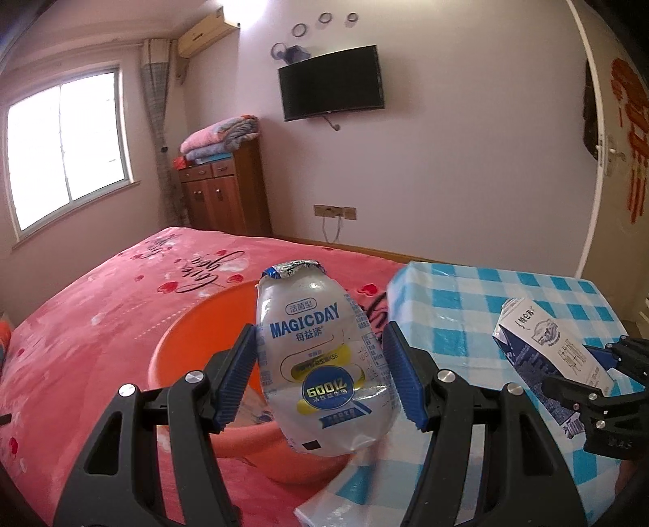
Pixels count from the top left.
**Question:** Which one's further back, the crumpled yogurt bottle at x=325, y=356 or point x=199, y=73? Reply in plain English.
**Answer:** The more distant is point x=199, y=73.

**Question:** Along the viewing direction, how far away is point x=288, y=274? Measure in inches. Reply in plain English.
**Answer:** 4.6 inches or so.

**Question:** Let me know the depth of point x=364, y=438. Measure in inches. Reply in plain English.
**Answer:** About 3.2 inches.

**Question:** What distance separates point x=268, y=246 from the camera? Measure in inches. Reply in plain English.
**Answer:** Around 36.6 inches.

**Question:** Going by depth from the camera, is point x=166, y=103 the nearer one relative to point x=190, y=319? True or false?
**Answer:** false

**Question:** Tell me how far into the scene point x=508, y=292 sits, measured from the camera. Measure in inches. Reply in plain English.
**Answer:** 15.8 inches.

**Question:** how far the crumpled yogurt bottle at x=325, y=356 from point x=199, y=73
Measure in inches. Reply in plain English.
**Answer:** approx 111.8 inches

